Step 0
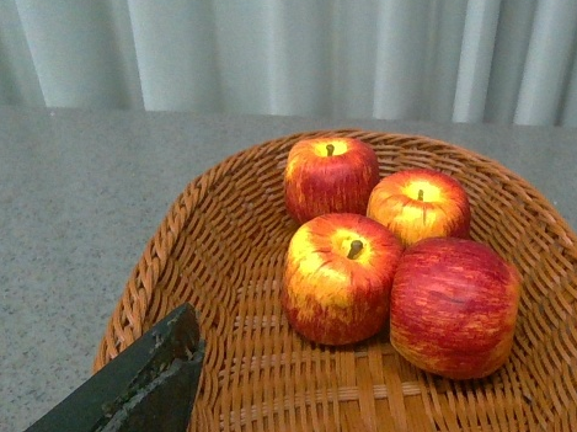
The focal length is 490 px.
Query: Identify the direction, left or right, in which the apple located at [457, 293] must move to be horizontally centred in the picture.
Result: Left
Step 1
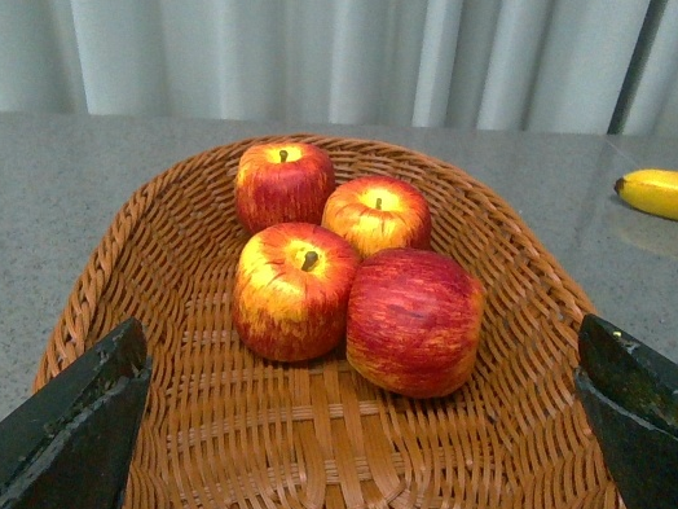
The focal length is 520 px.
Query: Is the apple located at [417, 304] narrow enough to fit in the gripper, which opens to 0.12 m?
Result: Yes
